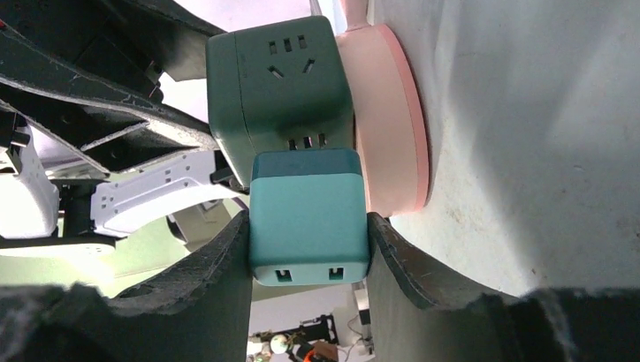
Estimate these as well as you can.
Prompt: Looking at this photo, is the spot at pixel x=322, y=226 or the spot at pixel x=442, y=186 farther from where the picture was taken?
Response: spot at pixel x=442, y=186

Prompt: Which object, the spot at pixel x=436, y=92 or the spot at pixel x=181, y=296, has more distance to the camera?
Response: spot at pixel x=436, y=92

Prompt: At what distance from the camera does the spot at pixel x=211, y=43 appear? Measure in mm.
Response: 163

Prompt: Camera distance of the spot at pixel x=296, y=159? Measure in mm.
Response: 137

Prompt: From where this photo was taken, how far away is the spot at pixel x=317, y=79? Measure in mm.
Response: 149

Prompt: Say how far the spot at pixel x=317, y=79 is from the spot at pixel x=322, y=226. Measure in mm.
Response: 61

Prompt: How much is the distance from the spot at pixel x=181, y=296 to the spot at pixel x=296, y=159? Measure in mm.
Response: 75

